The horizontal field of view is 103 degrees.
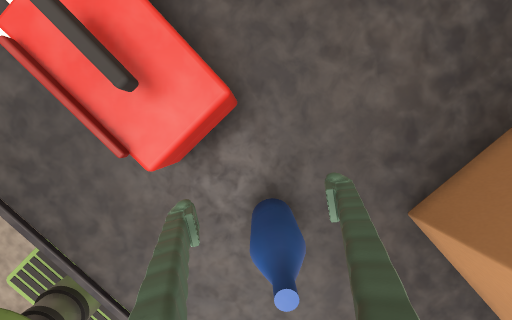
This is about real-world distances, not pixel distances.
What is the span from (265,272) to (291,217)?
0.12 metres

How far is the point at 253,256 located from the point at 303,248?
0.08m

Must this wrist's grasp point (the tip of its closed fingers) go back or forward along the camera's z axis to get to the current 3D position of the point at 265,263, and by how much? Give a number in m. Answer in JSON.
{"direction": "forward", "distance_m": 0.047}

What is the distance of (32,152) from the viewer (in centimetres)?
42.9

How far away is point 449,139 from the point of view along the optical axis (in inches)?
16.57

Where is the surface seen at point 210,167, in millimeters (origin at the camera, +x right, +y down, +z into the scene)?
(-96, 16, 431)

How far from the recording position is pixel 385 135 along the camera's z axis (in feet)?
1.38

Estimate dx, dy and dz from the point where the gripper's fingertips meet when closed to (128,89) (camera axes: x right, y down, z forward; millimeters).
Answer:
(-162, -135, 24)

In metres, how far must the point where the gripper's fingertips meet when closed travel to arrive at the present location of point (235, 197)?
0.22

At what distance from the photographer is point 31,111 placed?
41.8 centimetres

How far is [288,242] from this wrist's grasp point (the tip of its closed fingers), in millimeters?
102

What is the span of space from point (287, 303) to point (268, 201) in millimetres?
208

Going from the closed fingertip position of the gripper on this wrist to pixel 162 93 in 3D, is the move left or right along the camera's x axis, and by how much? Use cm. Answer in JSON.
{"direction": "left", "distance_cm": 14.0}

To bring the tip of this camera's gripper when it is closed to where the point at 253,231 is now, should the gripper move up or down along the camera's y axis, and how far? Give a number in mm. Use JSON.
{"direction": "down", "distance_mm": 70}

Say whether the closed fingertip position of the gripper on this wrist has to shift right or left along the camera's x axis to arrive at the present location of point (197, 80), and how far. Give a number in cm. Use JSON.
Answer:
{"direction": "left", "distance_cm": 8.9}

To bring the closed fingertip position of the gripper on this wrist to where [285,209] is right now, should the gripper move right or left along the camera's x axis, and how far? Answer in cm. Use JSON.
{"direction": "right", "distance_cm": 5.1}

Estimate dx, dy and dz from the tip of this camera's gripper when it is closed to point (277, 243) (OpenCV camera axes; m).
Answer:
(0.025, 0.069, 0.059)

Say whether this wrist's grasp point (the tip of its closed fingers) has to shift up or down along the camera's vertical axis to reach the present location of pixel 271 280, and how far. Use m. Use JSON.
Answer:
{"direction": "down", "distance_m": 0.104}

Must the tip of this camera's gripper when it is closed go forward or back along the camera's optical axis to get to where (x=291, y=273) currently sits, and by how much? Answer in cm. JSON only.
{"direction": "forward", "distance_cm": 2.7}

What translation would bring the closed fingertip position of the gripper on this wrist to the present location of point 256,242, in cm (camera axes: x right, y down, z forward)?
(-0.5, 7.7, 8.2)
